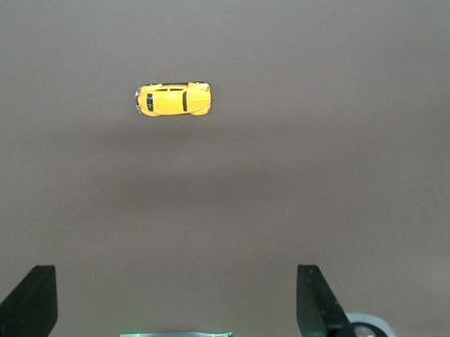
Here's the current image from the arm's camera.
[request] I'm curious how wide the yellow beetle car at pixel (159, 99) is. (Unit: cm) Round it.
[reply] Around 4 centimeters, I'd say.
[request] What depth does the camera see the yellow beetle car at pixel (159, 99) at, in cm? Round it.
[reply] Close to 58 centimeters.
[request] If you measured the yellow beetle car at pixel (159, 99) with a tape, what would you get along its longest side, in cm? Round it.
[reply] 11 centimeters.
